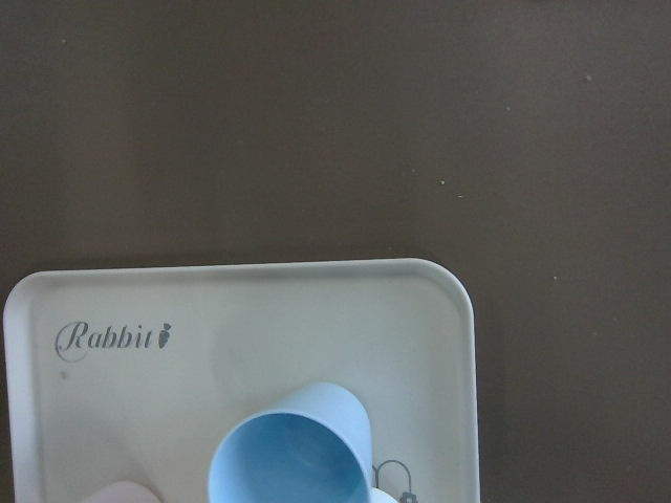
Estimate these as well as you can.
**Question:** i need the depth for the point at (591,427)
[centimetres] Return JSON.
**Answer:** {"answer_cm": 27.2}

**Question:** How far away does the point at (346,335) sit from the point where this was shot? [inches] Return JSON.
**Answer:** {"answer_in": 11.6}

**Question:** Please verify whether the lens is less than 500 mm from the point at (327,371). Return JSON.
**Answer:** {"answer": true}

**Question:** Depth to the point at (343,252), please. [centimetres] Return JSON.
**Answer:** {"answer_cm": 29.5}

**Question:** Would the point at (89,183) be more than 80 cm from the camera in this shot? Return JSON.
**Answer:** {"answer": false}

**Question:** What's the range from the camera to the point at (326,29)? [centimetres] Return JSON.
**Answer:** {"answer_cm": 29.3}

